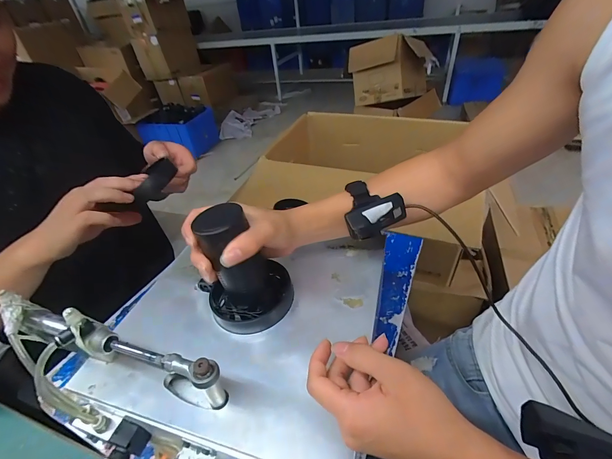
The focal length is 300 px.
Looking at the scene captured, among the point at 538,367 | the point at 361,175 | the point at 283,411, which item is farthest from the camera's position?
the point at 361,175

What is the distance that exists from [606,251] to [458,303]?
0.805 meters

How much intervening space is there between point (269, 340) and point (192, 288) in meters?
0.139

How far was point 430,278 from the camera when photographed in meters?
0.989

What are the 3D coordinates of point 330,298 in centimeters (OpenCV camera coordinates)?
(3.0, 8.4, 36.1)

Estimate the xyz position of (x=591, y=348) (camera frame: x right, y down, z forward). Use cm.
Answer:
(25.1, 10.4, 26.0)

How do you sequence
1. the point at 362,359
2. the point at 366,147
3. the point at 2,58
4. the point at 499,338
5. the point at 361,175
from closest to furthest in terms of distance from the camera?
the point at 362,359 < the point at 499,338 < the point at 2,58 < the point at 361,175 < the point at 366,147

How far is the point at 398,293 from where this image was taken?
1.819ft

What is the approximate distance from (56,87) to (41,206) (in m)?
0.257

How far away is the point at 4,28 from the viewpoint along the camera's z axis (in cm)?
40.7

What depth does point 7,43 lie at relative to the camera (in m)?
0.417

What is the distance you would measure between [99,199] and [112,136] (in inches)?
15.28

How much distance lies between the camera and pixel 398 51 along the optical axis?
207.6cm

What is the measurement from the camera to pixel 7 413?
0.428 m

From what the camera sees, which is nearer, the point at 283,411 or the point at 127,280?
the point at 283,411

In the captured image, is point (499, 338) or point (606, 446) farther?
point (499, 338)

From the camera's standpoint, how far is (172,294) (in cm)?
38.9

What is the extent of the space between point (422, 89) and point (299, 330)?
271.6 centimetres

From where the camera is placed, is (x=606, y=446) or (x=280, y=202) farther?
(x=280, y=202)

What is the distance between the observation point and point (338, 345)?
26.1cm

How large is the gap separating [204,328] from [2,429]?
35.6 centimetres

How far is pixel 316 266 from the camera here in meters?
0.408

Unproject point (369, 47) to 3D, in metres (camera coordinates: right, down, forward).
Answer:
(0.465, -1.329, 2.160)
